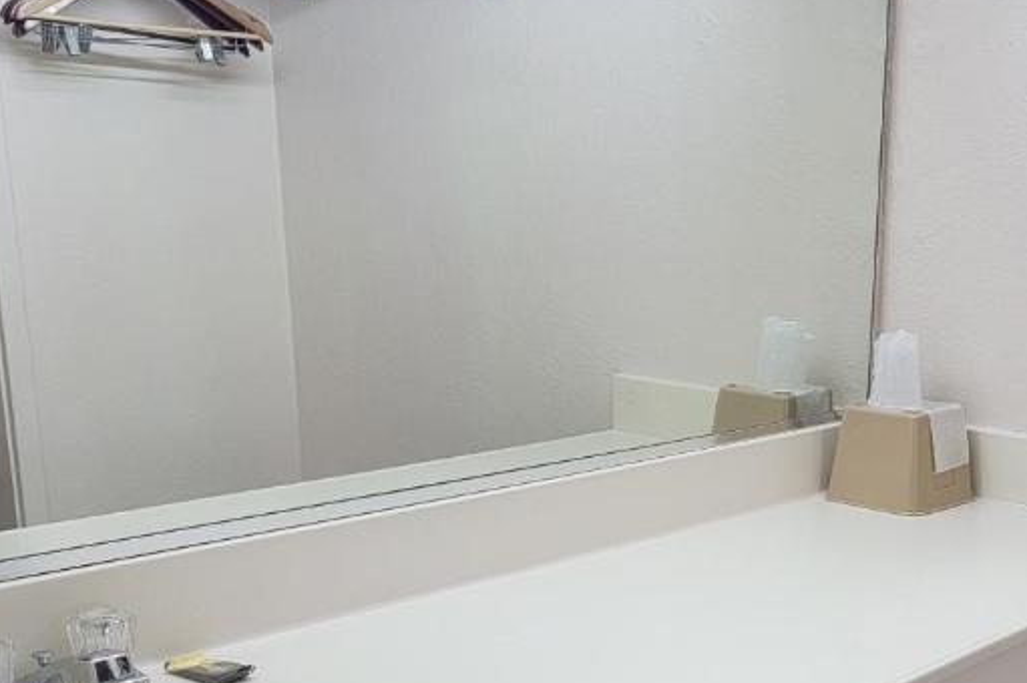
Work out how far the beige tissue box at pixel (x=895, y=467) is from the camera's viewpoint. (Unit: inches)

around 85.2 in

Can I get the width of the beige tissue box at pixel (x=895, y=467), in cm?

around 12.0 cm

